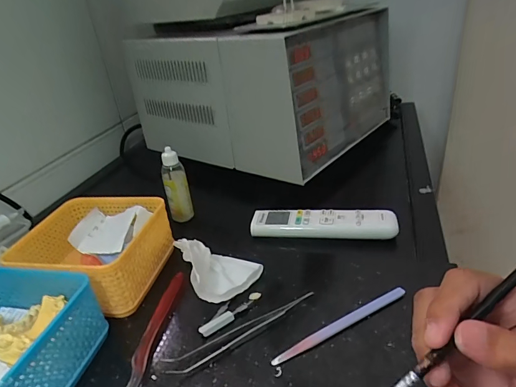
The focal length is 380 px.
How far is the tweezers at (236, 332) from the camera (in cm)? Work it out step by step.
Opposite edges: (154, 365), (314, 293)
Actual span across the line of sight ~ 15.1 cm
Apparent span = sqrt((314 - 154)**2 + (365 - 293)**2) = 175 px
Distance = focal length * actual span / apparent span = 380 * 15.1 / 175 = 32.8 cm
